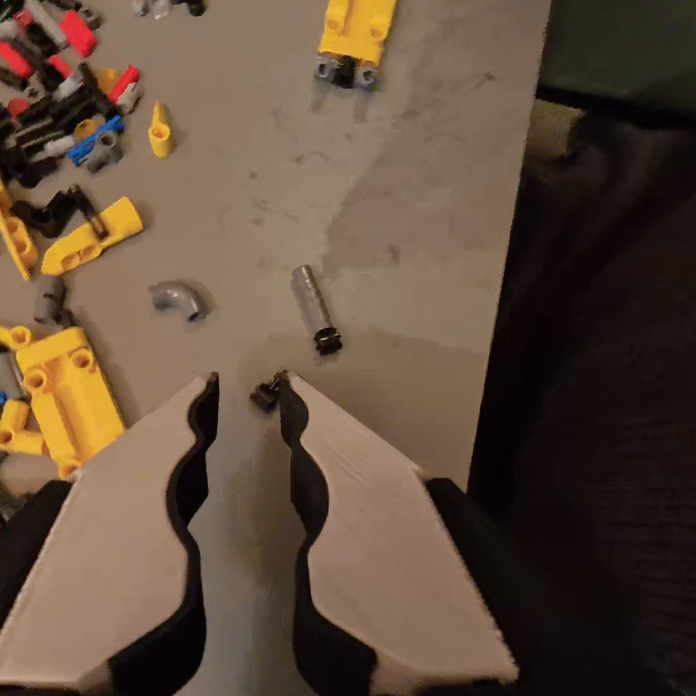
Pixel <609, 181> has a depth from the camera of 35 centimetres.
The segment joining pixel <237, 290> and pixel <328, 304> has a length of 3 centimetres.
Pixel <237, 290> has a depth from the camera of 18 centimetres.
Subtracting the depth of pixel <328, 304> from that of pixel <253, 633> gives -4 centimetres.
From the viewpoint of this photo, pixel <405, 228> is 21 centimetres away.
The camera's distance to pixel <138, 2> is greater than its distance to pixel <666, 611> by 3 centimetres.
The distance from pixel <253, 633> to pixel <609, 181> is 32 centimetres.
